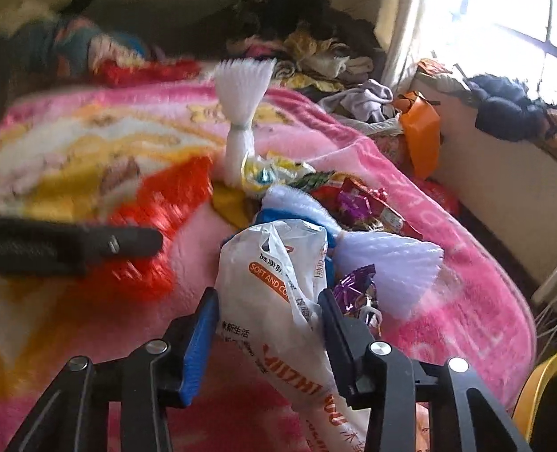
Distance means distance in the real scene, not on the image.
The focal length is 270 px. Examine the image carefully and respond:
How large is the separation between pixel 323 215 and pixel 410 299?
0.295ft

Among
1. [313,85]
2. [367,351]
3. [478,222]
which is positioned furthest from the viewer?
[313,85]

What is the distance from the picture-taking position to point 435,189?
1330 mm

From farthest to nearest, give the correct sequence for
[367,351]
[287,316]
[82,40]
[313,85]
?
1. [313,85]
2. [82,40]
3. [287,316]
4. [367,351]

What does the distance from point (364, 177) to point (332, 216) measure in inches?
4.76

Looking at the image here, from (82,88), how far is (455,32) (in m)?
2.636

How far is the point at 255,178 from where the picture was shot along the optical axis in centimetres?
24.9

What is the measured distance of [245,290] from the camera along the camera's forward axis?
4.05 inches

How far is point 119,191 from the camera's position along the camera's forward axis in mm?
230

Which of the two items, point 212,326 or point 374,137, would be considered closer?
point 212,326

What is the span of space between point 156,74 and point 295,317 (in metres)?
1.057

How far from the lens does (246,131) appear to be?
0.874 ft

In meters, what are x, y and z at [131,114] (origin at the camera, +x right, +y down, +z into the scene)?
(-0.303, -0.234, 0.471)

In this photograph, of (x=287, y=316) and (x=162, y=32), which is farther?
(x=162, y=32)

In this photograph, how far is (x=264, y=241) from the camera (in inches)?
4.41

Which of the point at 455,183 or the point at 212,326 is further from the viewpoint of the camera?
the point at 455,183

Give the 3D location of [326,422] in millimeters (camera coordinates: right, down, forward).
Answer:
(19, 77, 85)

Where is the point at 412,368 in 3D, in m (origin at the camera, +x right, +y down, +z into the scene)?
(0.038, 0.040, 0.062)

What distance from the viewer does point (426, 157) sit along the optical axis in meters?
1.310

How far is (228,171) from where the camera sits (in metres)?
0.273

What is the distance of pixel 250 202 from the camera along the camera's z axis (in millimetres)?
260

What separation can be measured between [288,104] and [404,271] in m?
0.551

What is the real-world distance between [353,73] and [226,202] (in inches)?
66.42
